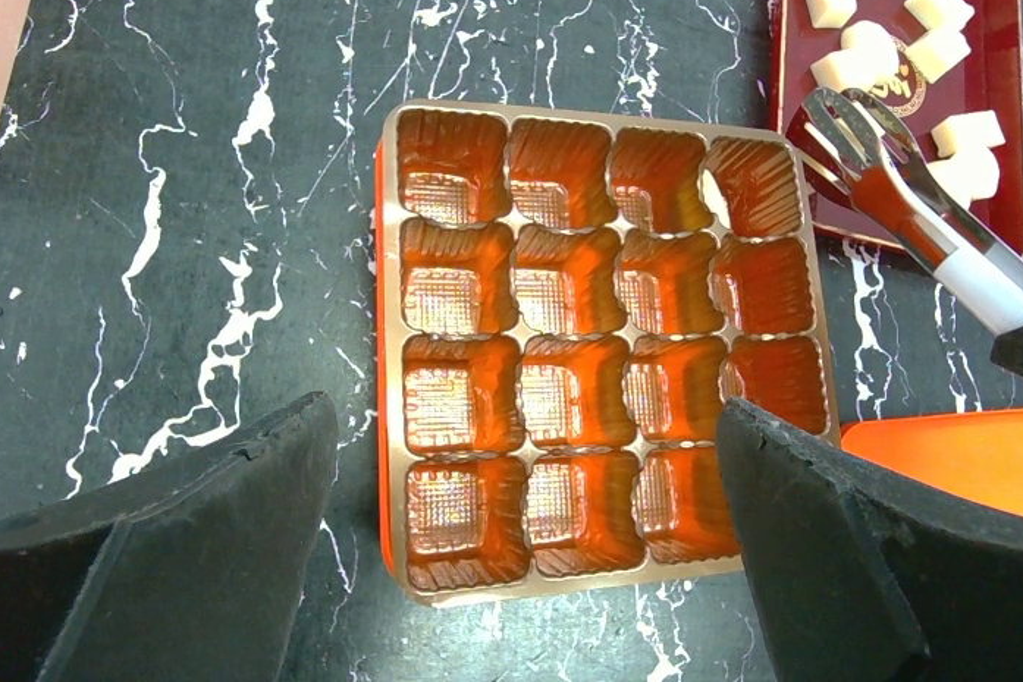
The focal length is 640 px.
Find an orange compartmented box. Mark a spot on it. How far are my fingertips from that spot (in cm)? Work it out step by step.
Where the fingertips would meet: at (524, 411), depth ≈ 14.9 cm
Orange compartmented box: at (599, 301), depth ≈ 27.4 cm
Forward = object depth - fingertip depth = 27.4 - 14.9 = 12.5 cm
Right of the fingertips ≈ 3.0 cm
Down from the fingertips ≈ -3.3 cm
Distance = sqrt(forward^2 + right^2 + down^2) = sqrt(12.5^2 + 3.0^2 + (-3.3)^2) = 13.3 cm
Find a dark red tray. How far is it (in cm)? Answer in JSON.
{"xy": [979, 87], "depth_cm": 39.5}
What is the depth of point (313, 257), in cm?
27.9
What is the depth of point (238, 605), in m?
0.10
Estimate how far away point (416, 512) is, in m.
0.25
